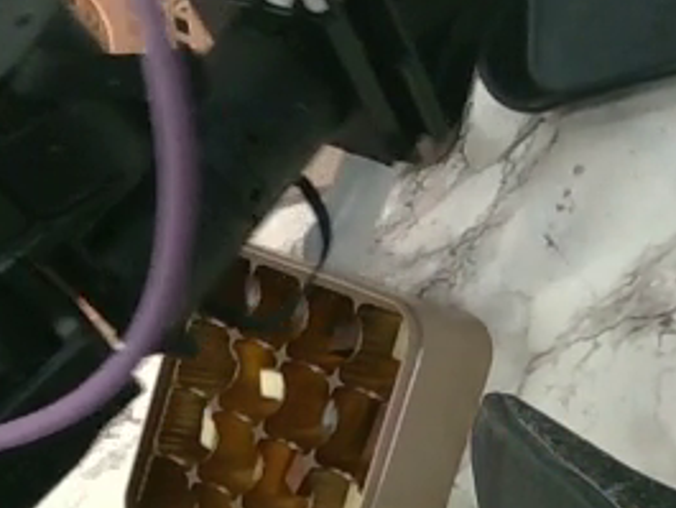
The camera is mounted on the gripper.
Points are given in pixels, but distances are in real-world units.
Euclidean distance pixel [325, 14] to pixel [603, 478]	25.2 centimeters
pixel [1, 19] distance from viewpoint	28.4 centimeters
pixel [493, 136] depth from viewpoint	52.5 centimeters
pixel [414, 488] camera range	47.8 centimeters
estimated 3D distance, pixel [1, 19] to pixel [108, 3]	38.6 centimeters
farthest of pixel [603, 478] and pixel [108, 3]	Pixel [108, 3]
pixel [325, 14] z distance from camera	33.5 centimeters
